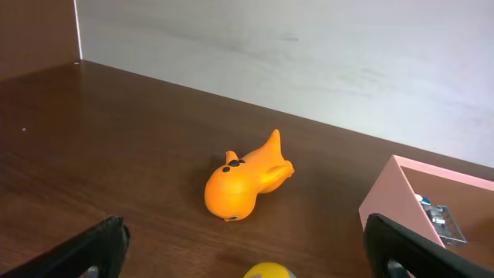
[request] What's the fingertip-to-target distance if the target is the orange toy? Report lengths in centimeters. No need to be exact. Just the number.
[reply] 20
